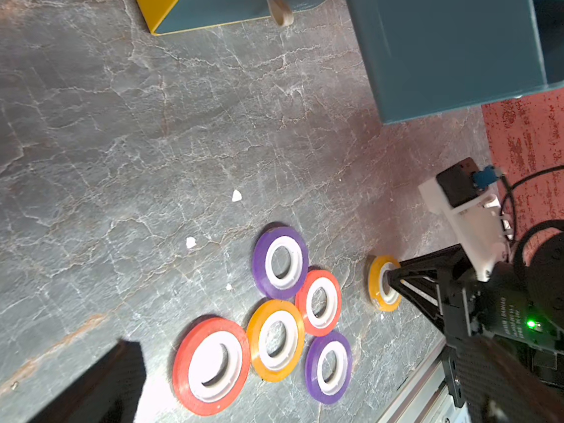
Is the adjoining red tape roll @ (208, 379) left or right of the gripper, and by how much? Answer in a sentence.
The lateral shift required before the jaws line up with the adjoining red tape roll @ (208, 379) is 6.4 cm left.

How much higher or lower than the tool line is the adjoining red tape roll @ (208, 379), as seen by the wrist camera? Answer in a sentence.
In the gripper's own frame, the adjoining red tape roll @ (208, 379)'s up/down displacement from the approach line is 13.7 cm down.

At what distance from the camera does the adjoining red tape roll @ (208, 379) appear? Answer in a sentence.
The camera's distance to the adjoining red tape roll @ (208, 379) comes out to 22.7 cm.

